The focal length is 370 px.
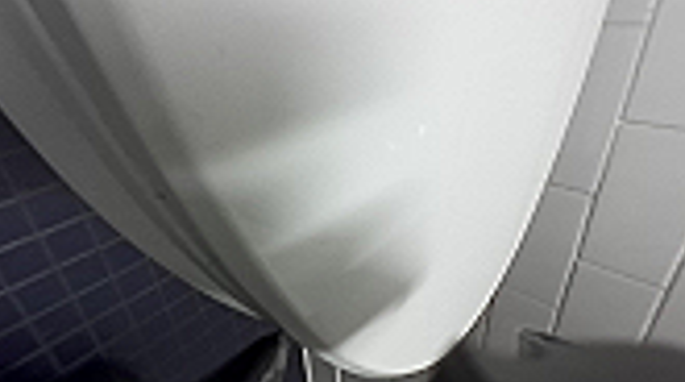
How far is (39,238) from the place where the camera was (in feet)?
1.460

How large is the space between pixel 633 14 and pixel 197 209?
390 millimetres

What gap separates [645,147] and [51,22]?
0.431 m

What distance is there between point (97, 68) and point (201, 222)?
0.037 m

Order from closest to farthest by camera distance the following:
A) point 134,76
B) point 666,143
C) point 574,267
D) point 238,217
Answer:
point 134,76, point 238,217, point 666,143, point 574,267

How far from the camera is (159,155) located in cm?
7.4

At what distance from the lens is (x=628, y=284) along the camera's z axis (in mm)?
395

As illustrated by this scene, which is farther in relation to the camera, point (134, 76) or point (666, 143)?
point (666, 143)

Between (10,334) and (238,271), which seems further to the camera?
(10,334)

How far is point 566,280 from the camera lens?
1.430ft

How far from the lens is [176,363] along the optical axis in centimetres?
64.7

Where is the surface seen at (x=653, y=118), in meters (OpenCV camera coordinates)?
(0.274, -0.064, 0.332)

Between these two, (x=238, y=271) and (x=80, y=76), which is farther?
(x=238, y=271)

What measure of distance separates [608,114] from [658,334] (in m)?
0.243

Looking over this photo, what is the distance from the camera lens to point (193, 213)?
0.272 feet

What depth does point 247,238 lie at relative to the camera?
93 mm

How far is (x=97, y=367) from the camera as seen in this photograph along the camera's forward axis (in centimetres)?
53.8

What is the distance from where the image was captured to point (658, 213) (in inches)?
13.99

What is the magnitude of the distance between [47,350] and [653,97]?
745mm

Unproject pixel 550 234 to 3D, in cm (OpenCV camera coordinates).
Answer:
(23.9, 5.1, 43.0)

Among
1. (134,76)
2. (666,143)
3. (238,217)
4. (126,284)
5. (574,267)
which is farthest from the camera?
(126,284)

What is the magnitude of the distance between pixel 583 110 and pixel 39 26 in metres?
0.418

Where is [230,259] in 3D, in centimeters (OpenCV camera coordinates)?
(-2.9, 1.8, 9.4)
